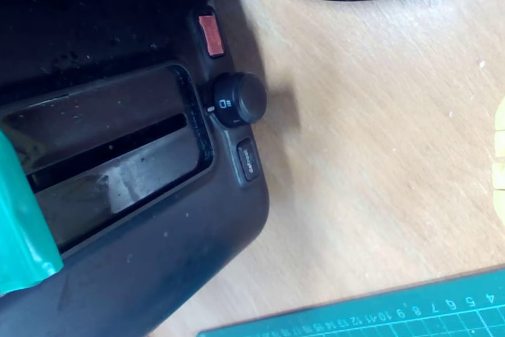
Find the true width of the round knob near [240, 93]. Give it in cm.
3.7

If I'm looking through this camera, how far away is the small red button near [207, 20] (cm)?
28.1

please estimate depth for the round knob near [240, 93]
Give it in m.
0.272

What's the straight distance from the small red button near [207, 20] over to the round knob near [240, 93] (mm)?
55

